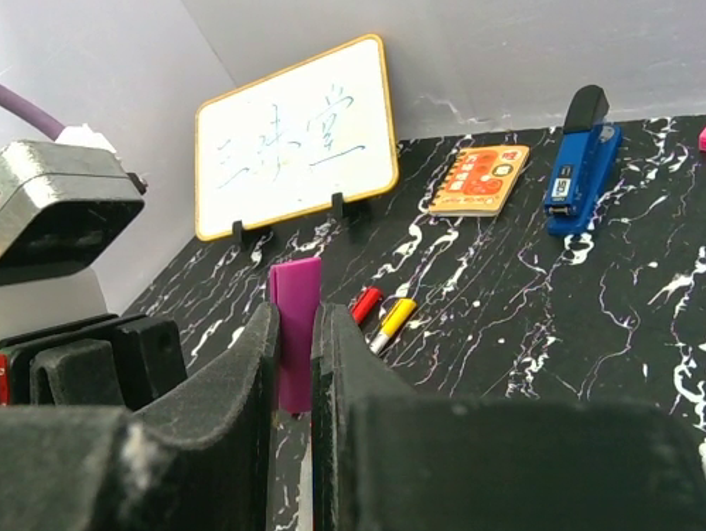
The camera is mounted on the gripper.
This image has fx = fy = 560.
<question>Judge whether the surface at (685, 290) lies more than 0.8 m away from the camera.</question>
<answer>No.</answer>
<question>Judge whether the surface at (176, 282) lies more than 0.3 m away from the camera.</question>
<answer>Yes.</answer>
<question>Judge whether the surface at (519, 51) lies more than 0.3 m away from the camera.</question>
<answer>Yes.</answer>
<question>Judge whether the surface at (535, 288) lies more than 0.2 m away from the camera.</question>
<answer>Yes.</answer>
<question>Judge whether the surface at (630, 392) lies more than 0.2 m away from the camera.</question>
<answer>Yes.</answer>
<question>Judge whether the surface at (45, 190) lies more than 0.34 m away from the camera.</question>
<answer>No.</answer>
